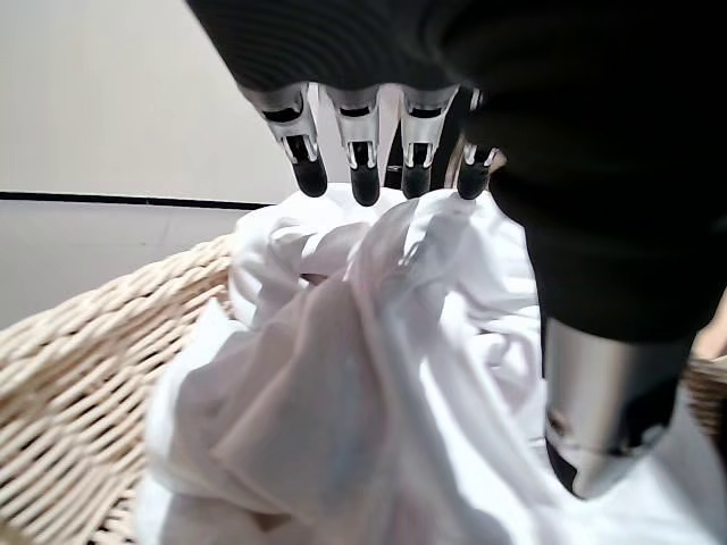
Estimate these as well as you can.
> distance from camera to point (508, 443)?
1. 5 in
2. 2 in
1
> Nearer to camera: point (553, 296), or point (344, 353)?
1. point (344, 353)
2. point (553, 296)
2
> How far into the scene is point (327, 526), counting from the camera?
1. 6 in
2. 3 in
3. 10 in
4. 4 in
4
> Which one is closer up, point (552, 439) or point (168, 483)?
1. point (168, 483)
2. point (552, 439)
2
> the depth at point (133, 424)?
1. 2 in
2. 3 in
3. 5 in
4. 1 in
3
